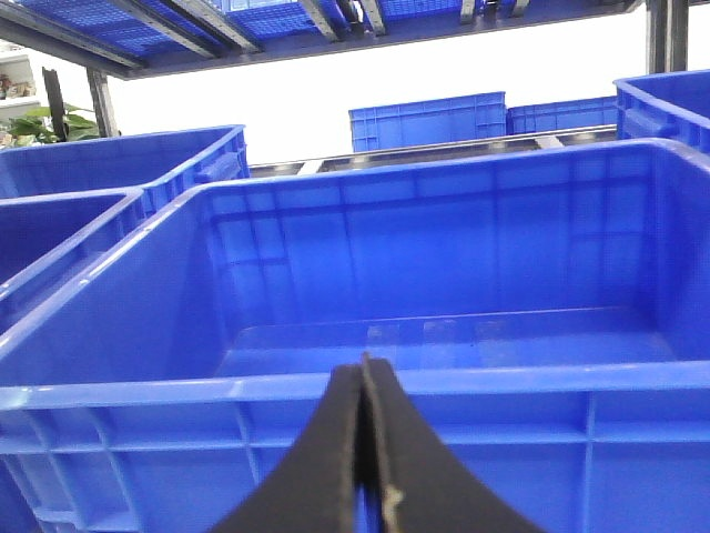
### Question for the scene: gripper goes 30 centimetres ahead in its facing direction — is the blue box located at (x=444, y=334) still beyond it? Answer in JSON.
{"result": true}

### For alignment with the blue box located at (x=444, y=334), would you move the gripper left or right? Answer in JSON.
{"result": "right"}

